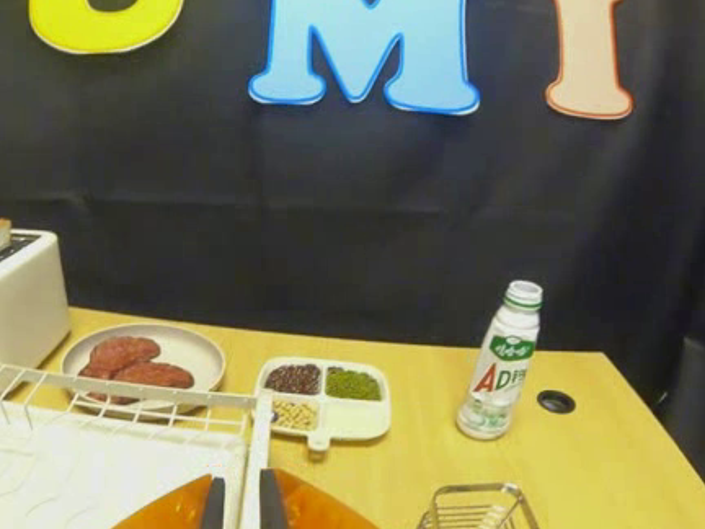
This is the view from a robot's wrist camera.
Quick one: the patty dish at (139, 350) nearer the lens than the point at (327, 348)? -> yes
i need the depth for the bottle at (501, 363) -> 52.1 cm
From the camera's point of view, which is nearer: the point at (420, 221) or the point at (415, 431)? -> the point at (415, 431)
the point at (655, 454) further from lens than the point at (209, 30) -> no
